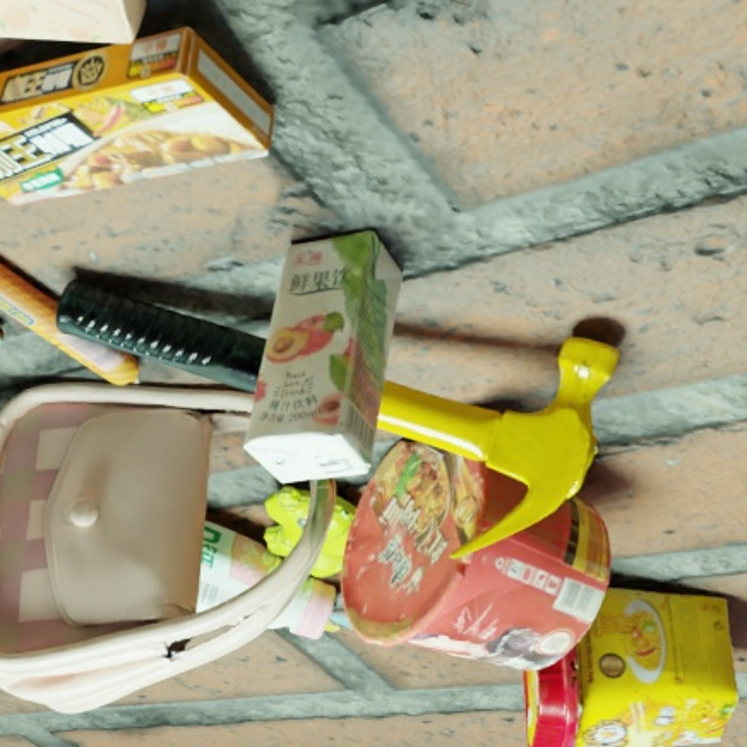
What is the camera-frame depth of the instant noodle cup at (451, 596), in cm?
92.3
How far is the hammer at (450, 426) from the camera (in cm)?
84.5
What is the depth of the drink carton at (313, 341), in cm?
78.3
